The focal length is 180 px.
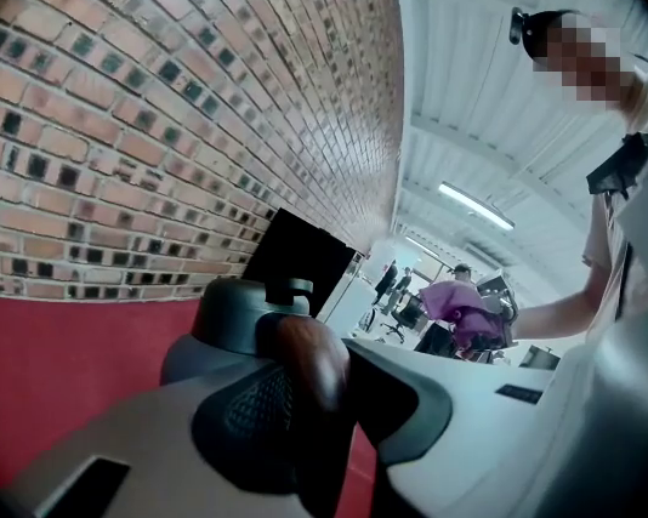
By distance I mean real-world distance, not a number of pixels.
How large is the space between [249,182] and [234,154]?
0.126m

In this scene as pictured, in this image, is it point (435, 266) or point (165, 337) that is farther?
point (435, 266)

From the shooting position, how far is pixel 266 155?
0.596 metres

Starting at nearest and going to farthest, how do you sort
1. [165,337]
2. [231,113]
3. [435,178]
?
[165,337], [231,113], [435,178]

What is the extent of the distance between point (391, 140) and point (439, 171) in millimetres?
1670

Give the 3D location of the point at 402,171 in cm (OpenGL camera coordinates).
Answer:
(134.6, 147.6, -280.0)

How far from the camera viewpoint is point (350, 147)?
1.036 meters

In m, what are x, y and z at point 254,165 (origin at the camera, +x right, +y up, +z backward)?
(-0.247, 0.333, -0.579)

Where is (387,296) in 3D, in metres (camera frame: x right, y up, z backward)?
(1.781, -1.061, -4.959)

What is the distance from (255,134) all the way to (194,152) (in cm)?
21.3

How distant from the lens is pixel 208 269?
665mm

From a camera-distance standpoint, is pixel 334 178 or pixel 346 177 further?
pixel 346 177

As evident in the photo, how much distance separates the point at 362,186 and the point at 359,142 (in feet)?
1.719

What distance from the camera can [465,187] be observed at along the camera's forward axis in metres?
2.520

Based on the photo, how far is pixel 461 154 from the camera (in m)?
1.949

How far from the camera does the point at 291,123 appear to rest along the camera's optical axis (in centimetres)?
58.9

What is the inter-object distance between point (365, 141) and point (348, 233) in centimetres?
107.7

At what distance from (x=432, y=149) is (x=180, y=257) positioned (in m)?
3.155

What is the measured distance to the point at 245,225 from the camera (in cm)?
71.3

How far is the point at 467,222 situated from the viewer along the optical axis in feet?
10.333

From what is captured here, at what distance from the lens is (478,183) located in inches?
87.18

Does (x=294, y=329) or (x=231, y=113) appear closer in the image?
(x=294, y=329)

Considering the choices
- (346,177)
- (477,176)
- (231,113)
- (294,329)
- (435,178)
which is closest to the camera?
(294,329)
